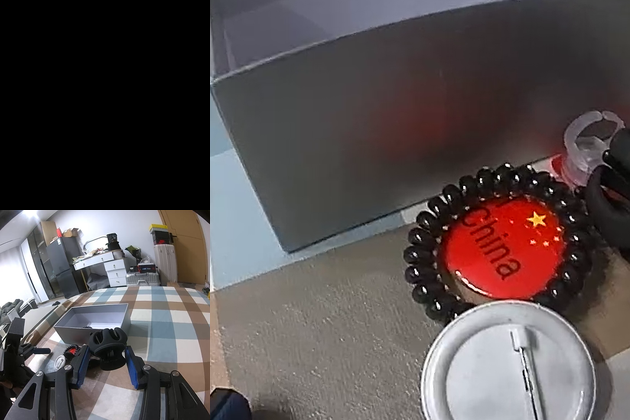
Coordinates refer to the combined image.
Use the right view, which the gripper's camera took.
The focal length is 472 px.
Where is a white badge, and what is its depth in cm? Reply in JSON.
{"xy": [509, 386], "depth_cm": 10.9}
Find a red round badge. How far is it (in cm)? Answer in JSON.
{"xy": [501, 245], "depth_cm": 13.2}
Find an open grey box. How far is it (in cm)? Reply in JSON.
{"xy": [450, 99], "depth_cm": 12.1}
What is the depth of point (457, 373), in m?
0.111
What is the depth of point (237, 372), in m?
0.118
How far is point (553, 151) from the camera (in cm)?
15.7
